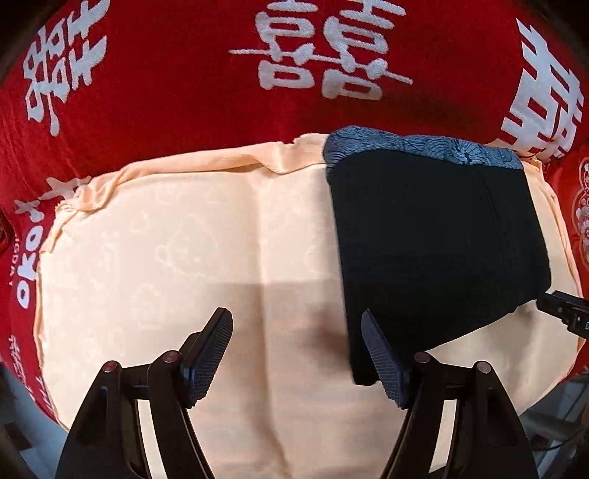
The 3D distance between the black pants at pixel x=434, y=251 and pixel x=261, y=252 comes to seventeen centimetres.
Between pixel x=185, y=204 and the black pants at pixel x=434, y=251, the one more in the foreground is the black pants at pixel x=434, y=251.
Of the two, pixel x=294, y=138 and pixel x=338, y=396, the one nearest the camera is pixel x=338, y=396.
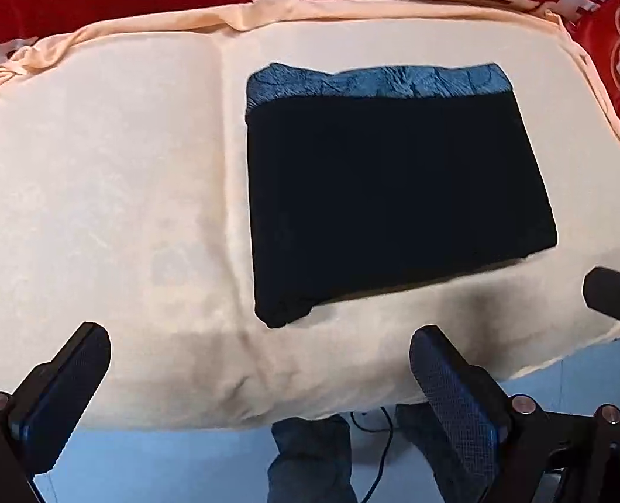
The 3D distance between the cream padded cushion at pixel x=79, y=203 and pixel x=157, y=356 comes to eighteen centimetres.
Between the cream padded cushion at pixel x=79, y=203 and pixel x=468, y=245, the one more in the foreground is pixel x=468, y=245.
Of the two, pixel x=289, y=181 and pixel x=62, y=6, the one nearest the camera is pixel x=289, y=181.
